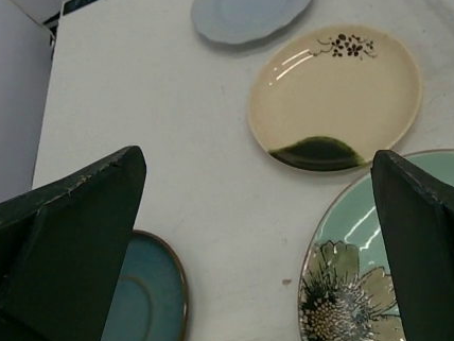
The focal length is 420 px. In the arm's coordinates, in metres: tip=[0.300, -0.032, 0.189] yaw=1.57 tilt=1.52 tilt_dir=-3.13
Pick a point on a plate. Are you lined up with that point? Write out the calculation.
Plate: pixel (334, 99)
Spot straight below the gripper: (340, 276)
Offset right in the image ≈ 0.008 m
Offset up in the image ≈ 0.151 m
Image right, in the arm's axes = (cos(yaw), sin(yaw)) = (cos(1.57), sin(1.57)) = (0.001, 1.000)
Image up, in the arm's axes = (-sin(yaw), cos(yaw)) = (-1.000, 0.001)
Move = offset right · image right + offset up · image up = 0.008 · (0.001, 1.000) + 0.151 · (-1.000, 0.001) = (-0.151, 0.008) m
New position = tip + move = (0.300, -0.032) + (-0.151, 0.008) = (0.149, -0.024) m
Distance to move = √((-0.151)² + 0.008²) = 0.151 m
Lined up (within 0.02 m)? 0.151 ≥ 0.02, so no
